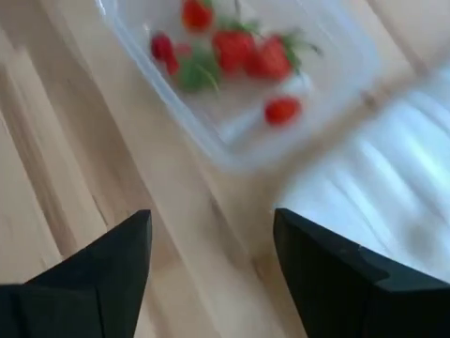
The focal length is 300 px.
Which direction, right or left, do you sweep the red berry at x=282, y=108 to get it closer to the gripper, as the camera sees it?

left

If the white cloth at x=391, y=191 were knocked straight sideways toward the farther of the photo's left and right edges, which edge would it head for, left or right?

left

